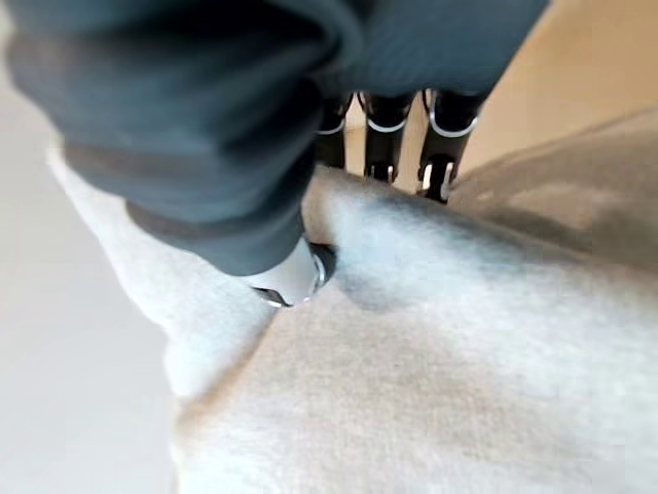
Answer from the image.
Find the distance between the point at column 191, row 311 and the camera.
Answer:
~4.6 in
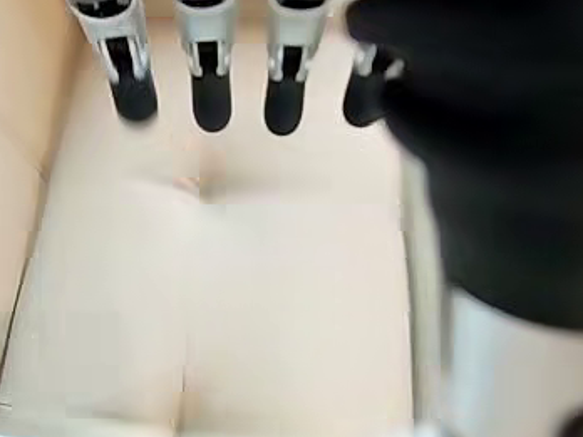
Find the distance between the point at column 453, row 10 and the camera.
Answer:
~2.1 in
